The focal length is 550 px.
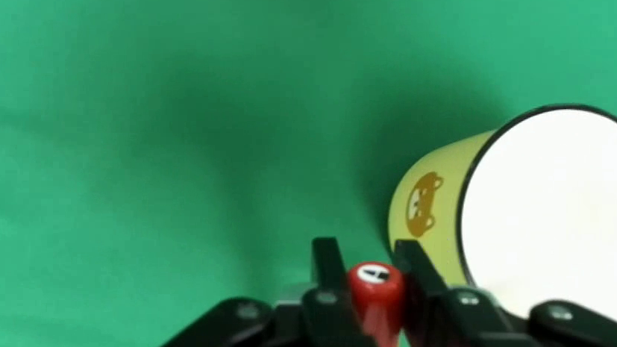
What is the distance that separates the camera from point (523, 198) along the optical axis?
0.217 metres

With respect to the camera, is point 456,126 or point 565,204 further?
point 456,126

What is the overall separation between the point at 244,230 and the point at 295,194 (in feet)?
0.104

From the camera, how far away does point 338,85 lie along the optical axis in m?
0.288

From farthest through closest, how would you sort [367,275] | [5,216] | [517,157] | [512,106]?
1. [512,106]
2. [5,216]
3. [517,157]
4. [367,275]

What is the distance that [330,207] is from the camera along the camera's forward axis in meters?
0.282

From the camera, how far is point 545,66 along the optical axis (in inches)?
12.53

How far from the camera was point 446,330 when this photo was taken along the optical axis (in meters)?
0.124

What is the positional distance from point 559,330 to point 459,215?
0.300 ft

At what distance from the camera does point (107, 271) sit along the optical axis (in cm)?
25.2

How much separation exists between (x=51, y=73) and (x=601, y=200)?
0.244 meters

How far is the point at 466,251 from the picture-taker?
0.678ft

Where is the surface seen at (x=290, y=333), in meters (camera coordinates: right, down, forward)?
(-0.004, 0.036, 0.120)

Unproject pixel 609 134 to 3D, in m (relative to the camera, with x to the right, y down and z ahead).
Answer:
(0.117, -0.015, 0.225)

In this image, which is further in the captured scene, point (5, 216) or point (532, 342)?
point (5, 216)

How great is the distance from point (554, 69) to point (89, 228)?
10.33 inches

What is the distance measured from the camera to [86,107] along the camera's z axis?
0.256 meters

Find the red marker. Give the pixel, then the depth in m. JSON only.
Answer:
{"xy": [379, 303], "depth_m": 0.149}
